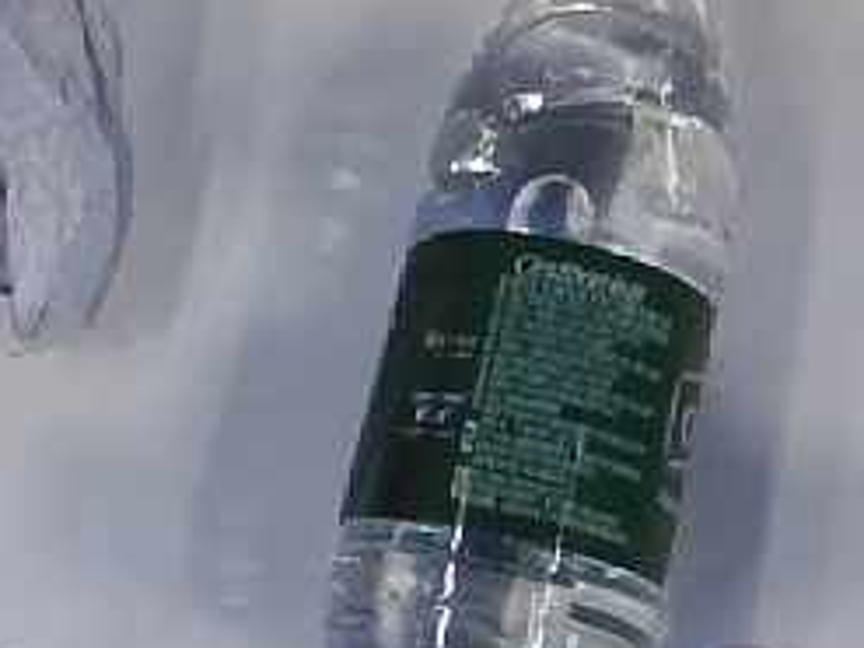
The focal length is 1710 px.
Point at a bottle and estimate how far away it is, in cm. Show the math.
Location: (519, 457)
Endpoints: (411, 243), (714, 301)
Span in the image = sqrt((714 - 411)^2 + (301 - 243)^2) = 309 px
Real span: about 5.6 cm
Depth = focal length * real span / span in the image = 1710 * 5.6 / 309 = 31.0 cm
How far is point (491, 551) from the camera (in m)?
0.29
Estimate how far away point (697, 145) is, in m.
0.31
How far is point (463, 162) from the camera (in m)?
0.32
